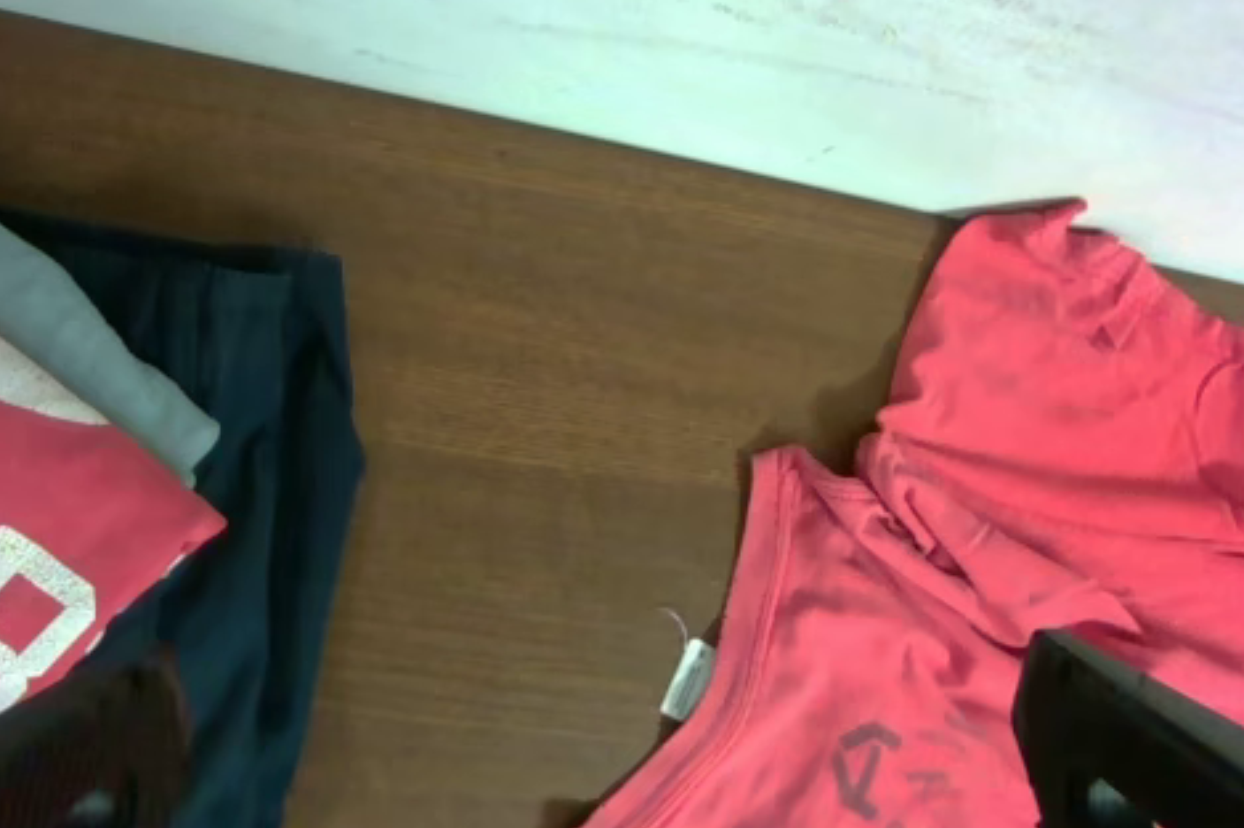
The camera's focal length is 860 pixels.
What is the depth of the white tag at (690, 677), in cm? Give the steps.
Physical size ≈ 3.1 cm
Endpoints: (672, 719), (705, 646)
Size in the image = √((705 - 672)² + (719 - 646)²) = 80 px
Distance from the camera = focal length × physical size / size in the image = 860 × 3.1 / 80 = 33.3 cm
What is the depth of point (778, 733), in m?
0.353
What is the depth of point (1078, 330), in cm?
41.5
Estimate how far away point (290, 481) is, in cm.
31.0
